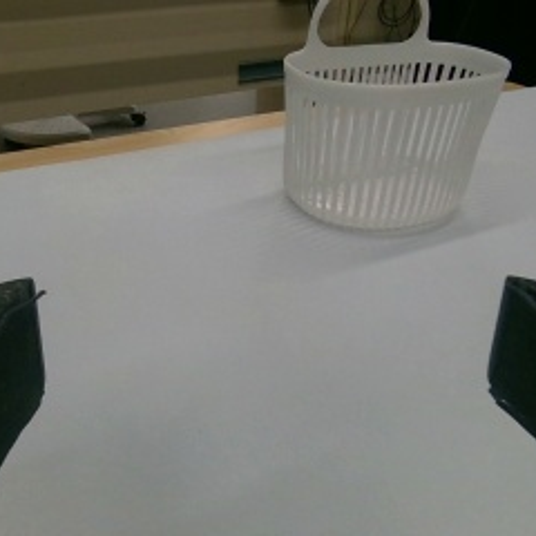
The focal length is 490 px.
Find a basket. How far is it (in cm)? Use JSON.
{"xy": [387, 103], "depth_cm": 25.7}
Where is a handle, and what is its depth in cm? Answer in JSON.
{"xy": [420, 36], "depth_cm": 33.2}
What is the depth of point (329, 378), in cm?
21.6
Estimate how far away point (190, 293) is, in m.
0.266
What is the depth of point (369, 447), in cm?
18.7
